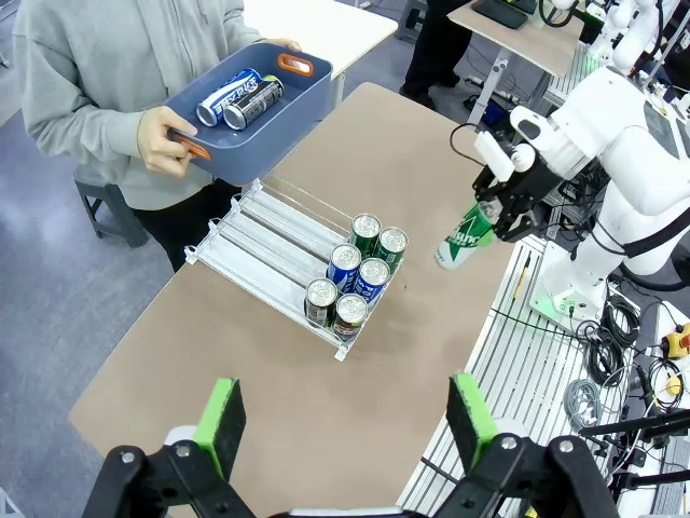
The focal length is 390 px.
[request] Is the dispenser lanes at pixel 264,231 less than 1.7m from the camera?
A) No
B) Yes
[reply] B
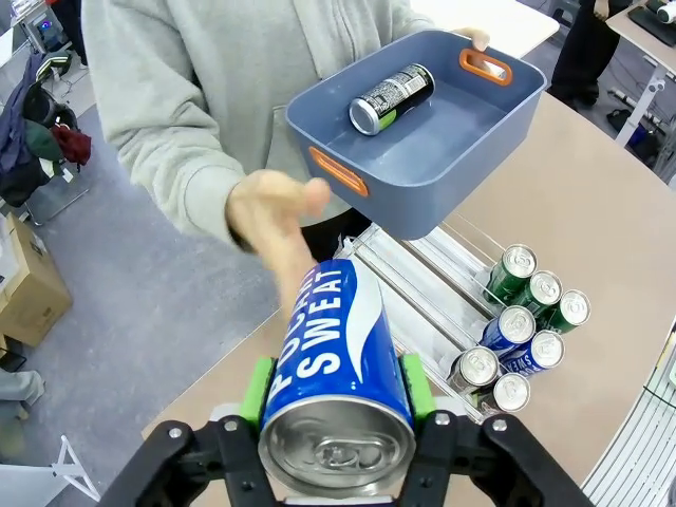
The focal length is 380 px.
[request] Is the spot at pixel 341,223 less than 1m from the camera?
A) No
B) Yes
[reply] B
